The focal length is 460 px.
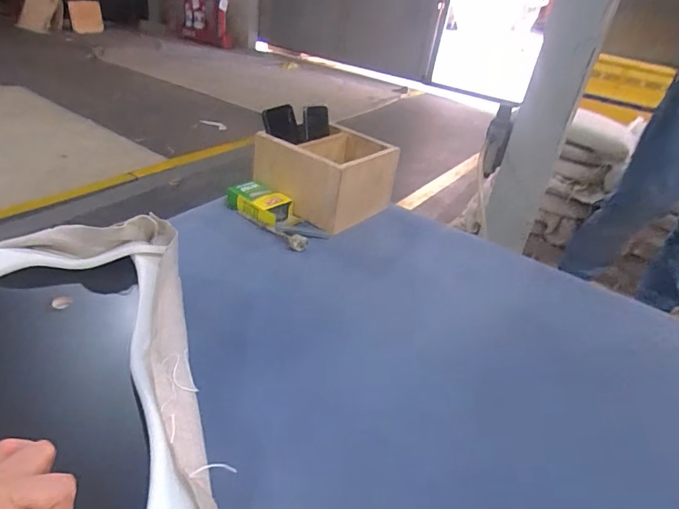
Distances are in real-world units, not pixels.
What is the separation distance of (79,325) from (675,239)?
1512mm

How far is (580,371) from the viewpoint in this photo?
0.637 meters

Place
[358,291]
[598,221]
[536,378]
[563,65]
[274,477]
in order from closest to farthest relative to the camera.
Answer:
[274,477] < [536,378] < [358,291] < [563,65] < [598,221]

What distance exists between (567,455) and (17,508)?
0.509m

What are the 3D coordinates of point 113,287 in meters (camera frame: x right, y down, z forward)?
(-0.279, 0.039, 0.558)

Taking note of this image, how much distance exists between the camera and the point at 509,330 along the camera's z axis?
671 millimetres

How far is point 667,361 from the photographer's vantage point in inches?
26.17

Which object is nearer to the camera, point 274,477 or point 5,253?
point 274,477

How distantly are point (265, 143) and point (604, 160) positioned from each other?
1520 mm

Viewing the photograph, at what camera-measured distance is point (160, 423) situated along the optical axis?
396 millimetres

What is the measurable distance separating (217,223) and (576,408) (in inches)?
24.05

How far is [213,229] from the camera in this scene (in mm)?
823

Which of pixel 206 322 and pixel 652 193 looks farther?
pixel 652 193

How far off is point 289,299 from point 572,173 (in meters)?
1.609

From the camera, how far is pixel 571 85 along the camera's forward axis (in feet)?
3.881

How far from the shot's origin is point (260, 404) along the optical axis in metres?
0.526

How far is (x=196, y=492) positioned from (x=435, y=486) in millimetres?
246

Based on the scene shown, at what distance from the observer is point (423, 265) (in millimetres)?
769

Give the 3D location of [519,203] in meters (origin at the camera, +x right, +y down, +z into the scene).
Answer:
(0.538, -0.159, 1.438)

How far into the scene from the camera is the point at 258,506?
1.438 ft

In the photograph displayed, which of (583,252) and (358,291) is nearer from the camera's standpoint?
(358,291)

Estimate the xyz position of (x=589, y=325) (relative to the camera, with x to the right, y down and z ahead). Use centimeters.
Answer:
(36.3, 10.1, 71.4)

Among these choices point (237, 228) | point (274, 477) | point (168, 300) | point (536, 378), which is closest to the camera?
point (274, 477)
